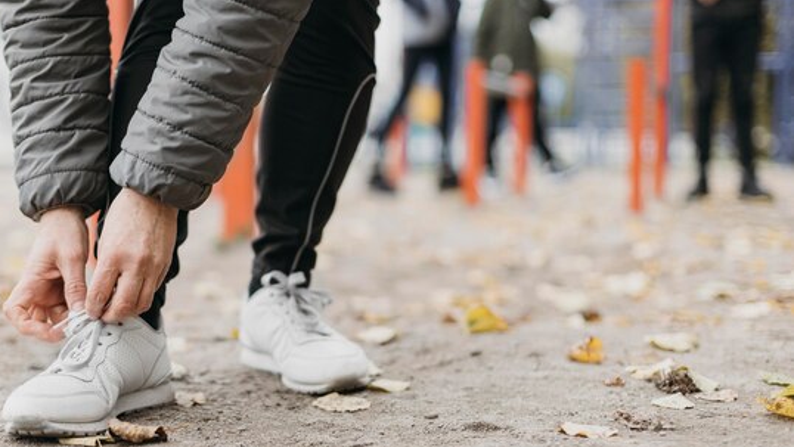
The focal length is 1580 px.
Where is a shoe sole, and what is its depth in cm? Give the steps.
Location: (92, 427)
Endpoints: (9, 434), (173, 394)
Size in pixels = sqrt((173 - 9)**2 + (434 - 394)**2) = 169 px
Physical size ~ 25.3 cm
Distance = focal length * physical size / size in pixels = 1580 * 25.3 / 169 = 236.5 cm
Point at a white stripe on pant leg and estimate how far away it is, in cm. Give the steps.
Location: (329, 171)
Endpoints: (291, 272), (371, 74)
Size in pixels = sqrt((371 - 291)**2 + (272 - 74)**2) = 214 px
Physical size ~ 35.8 cm
Distance = focal length * physical size / size in pixels = 1580 * 35.8 / 214 = 264.3 cm
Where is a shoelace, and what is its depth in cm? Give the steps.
Location: (300, 298)
Endpoints: (272, 272), (326, 332)
Size in pixels = sqrt((326 - 272)**2 + (332 - 272)**2) = 81 px
Physical size ~ 14.1 cm
Distance = focal length * physical size / size in pixels = 1580 * 14.1 / 81 = 275.0 cm
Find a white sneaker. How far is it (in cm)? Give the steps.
Location: (93, 379)
Endpoints: (6, 425), (164, 342)
Size in pixels = sqrt((164 - 6)**2 + (425 - 342)**2) = 178 px
Physical size ~ 27.1 cm
Distance = focal length * physical size / size in pixels = 1580 * 27.1 / 178 = 240.6 cm
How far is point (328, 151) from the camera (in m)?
2.65
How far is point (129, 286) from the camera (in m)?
2.26
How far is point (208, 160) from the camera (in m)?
2.23
